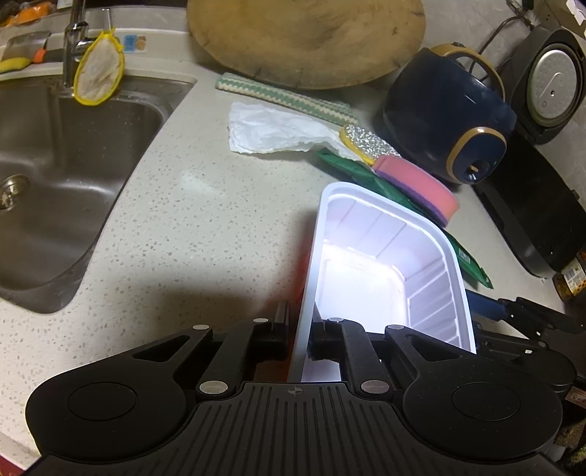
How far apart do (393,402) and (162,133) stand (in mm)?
292

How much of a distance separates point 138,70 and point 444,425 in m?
0.53

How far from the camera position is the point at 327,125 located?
37.9 cm

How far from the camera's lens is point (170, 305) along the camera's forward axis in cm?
14.8

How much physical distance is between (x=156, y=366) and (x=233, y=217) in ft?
0.51

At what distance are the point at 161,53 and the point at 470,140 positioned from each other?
539mm

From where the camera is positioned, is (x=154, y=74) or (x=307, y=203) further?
(x=154, y=74)

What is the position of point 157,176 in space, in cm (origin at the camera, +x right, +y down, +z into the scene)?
(-11.6, -5.6, 20.7)

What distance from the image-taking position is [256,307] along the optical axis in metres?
0.17

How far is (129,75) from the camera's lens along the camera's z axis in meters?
0.34

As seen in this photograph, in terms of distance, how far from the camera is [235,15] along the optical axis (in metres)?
0.32

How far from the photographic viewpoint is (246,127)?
0.29 metres

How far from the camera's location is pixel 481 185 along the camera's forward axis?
45.6 cm

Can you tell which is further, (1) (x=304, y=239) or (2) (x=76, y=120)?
(2) (x=76, y=120)

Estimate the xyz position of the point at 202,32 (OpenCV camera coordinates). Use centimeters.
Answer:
(-14.7, -33.9, 32.9)

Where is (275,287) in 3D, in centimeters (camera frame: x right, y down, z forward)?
(-1.2, 3.1, 18.3)

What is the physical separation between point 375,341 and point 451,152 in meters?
0.34

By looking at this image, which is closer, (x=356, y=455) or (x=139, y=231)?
(x=356, y=455)

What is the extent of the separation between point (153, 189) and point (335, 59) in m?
0.35

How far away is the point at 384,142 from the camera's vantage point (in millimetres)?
381

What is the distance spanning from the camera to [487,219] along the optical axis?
41.7 cm

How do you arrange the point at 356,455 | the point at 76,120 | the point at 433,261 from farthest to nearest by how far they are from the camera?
the point at 76,120 → the point at 433,261 → the point at 356,455

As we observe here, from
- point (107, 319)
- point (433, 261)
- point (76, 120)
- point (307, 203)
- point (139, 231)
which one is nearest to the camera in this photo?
point (107, 319)
